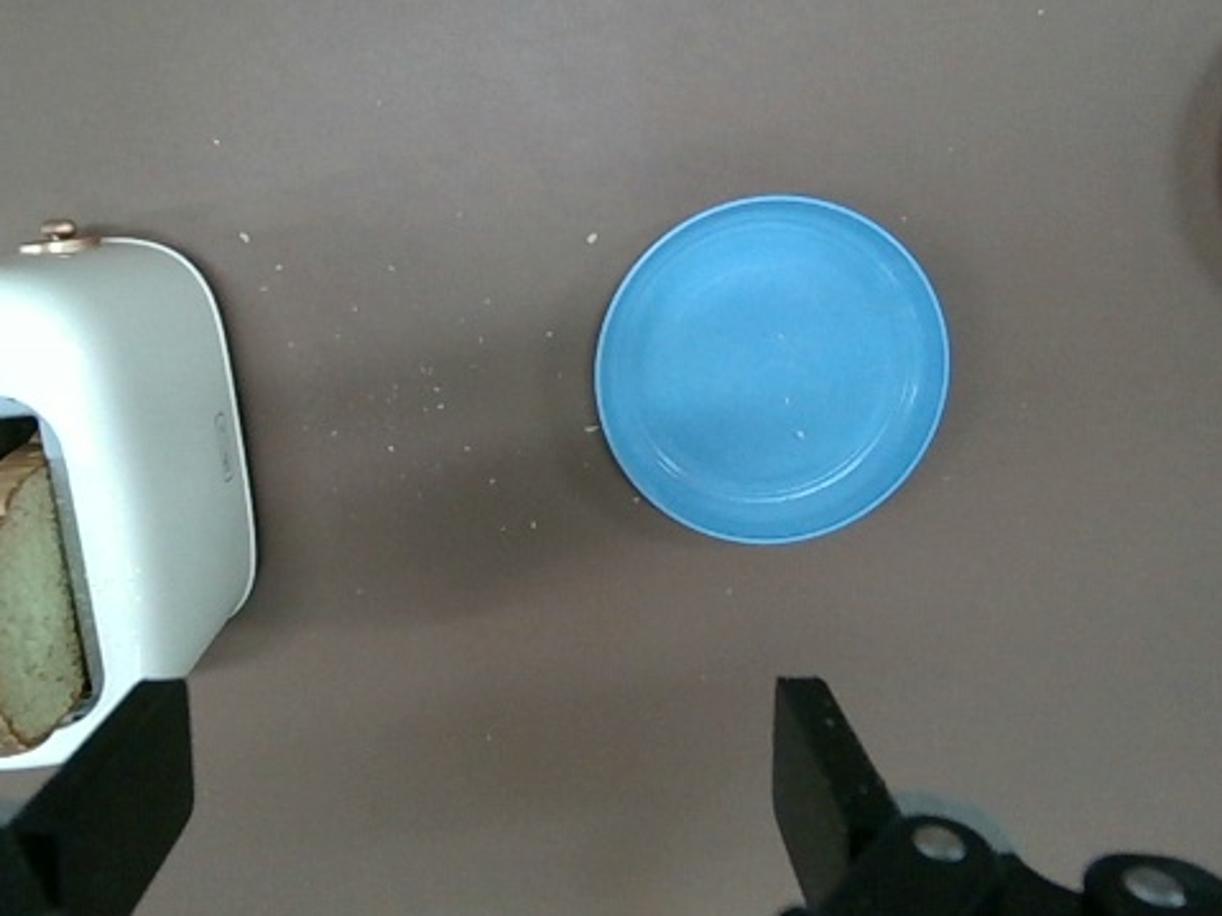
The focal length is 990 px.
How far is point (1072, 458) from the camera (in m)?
0.59
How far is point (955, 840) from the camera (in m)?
0.10
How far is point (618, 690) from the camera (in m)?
0.61
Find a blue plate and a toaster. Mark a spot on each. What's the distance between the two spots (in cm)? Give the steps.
Blue plate: pixel (776, 338), depth ≈ 56.5 cm
Toaster: pixel (77, 340), depth ≈ 40.9 cm
Gap across the image ≈ 32.6 cm
Depth gap = 56.5 − 40.9 = 15.6 cm
Total distance = √(gap across the image² + depth gap²) = √(32.6² + 15.6²) = 36.1 cm
